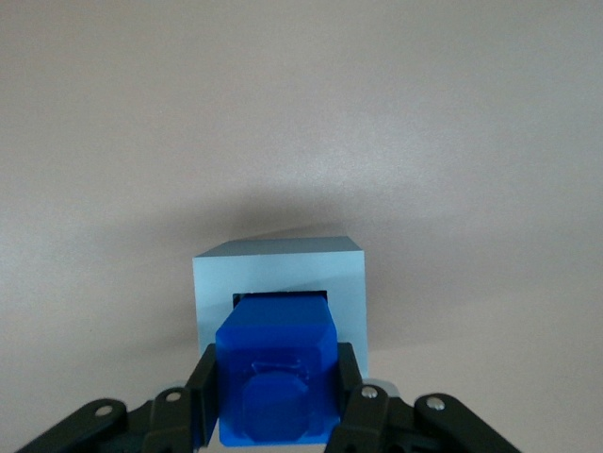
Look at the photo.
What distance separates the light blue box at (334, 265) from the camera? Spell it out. eight inches
